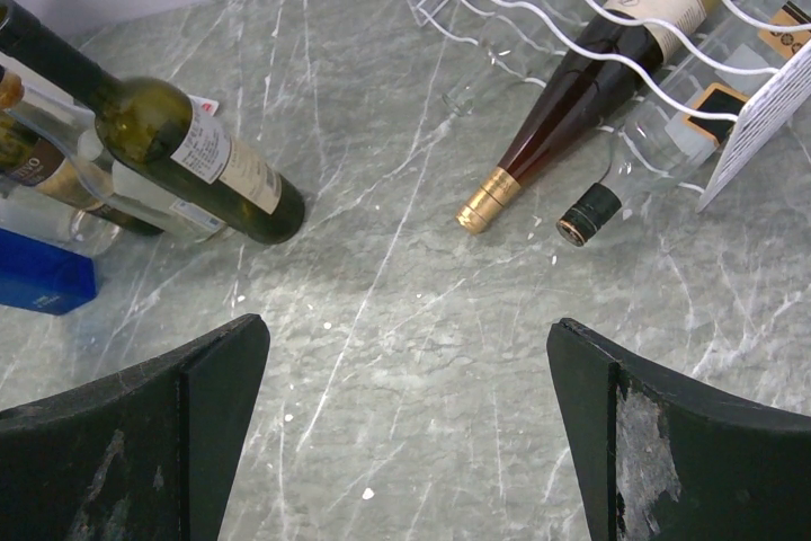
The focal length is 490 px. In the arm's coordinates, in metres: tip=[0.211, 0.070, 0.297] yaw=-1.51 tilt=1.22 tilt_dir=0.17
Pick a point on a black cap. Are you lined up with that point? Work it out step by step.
Black cap: at (593, 210)
Where the gripper would land if lowered vertically: (517, 398)
Offset right in the picture: about 0.073 m
Offset up in the picture: about 0.139 m
Picture right, in the arm's axes = (cos(yaw), sin(yaw)) = (cos(-1.51), sin(-1.51)) = (0.061, -0.998)
Picture up, in the arm's axes = (-sin(yaw), cos(yaw)) = (0.998, 0.061)
Move = offset right * picture right + offset up * picture up = 0.073 * (0.061, -0.998) + 0.139 * (0.998, 0.061) = (0.143, -0.064) m
New position = tip + move = (0.211, 0.070) + (0.143, -0.064) = (0.354, 0.006) m
Length of the move = sqrt(0.143^2 + (-0.064)^2) = 0.157 m
Lined up (within 0.02 m)? 0.157 >= 0.02, so no
